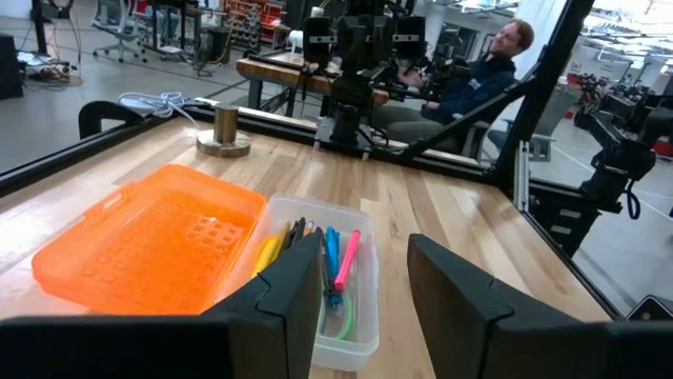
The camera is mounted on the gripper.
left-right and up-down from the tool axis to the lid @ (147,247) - Left: 20.4 cm; down: 11.4 cm
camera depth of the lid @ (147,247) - 34.2 cm
